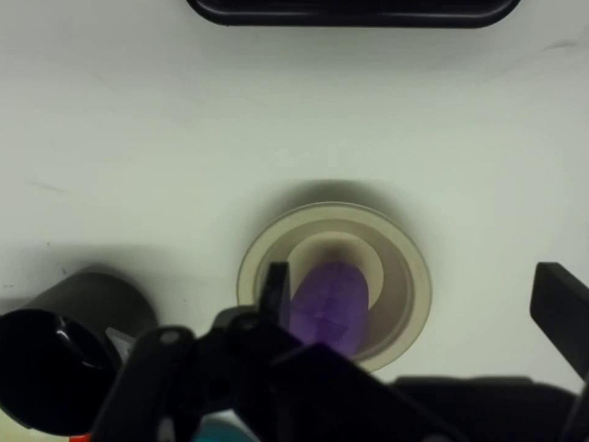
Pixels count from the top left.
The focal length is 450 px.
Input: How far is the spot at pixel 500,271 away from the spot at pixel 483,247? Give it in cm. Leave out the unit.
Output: 2.8
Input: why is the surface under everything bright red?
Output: it's not red, it's white
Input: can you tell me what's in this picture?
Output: a purple rounded object sits in a round beige dish on a white surface, with a black cup-like object to the left and dark gripper parts in front.
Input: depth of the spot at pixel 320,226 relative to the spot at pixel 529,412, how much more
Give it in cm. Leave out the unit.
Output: 29.1
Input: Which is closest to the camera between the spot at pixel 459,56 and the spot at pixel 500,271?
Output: spot at pixel 459,56
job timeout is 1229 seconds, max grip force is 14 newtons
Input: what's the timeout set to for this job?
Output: the job timeout is 1229 seconds.
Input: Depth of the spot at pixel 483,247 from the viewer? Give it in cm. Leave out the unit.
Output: 37.8
